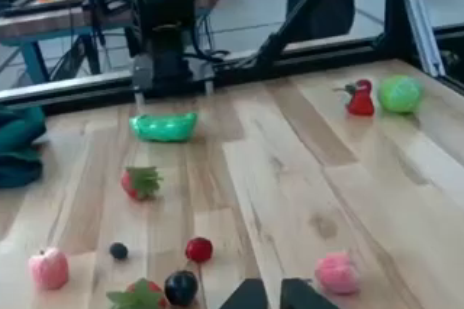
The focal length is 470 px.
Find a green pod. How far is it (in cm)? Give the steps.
Pixel: (154, 128)
Edge pixels: (132, 130), (193, 126)
Size in the image = sqrt((193 - 132)**2 + (130 - 126)**2) = 61 px
Actual size ~ 8.1 cm
Distance = focal length * actual size / size in the image = 470 * 8.1 / 61 = 62.4 cm
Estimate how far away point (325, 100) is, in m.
0.65
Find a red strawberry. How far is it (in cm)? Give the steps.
Pixel: (141, 179)
Edge pixels: (121, 183), (158, 183)
Size in the image = 158 - 121 = 37 px
Actual size ~ 3.8 cm
Distance = focal length * actual size / size in the image = 470 * 3.8 / 37 = 48.3 cm
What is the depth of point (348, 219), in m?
0.41
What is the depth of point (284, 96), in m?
0.69
